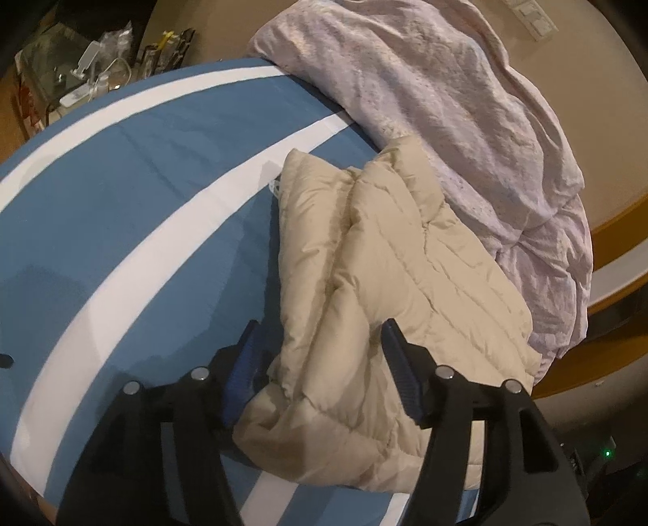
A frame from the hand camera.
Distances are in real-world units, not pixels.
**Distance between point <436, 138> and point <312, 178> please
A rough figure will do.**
approx. 12in

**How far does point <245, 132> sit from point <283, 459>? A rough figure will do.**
approx. 10in

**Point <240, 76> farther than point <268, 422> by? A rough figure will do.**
approx. 5in

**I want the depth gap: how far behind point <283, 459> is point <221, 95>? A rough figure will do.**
approx. 5in

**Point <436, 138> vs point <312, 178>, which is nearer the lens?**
point <312, 178>

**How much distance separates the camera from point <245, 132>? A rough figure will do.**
approx. 8in

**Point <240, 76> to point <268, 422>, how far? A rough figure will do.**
approx. 14in

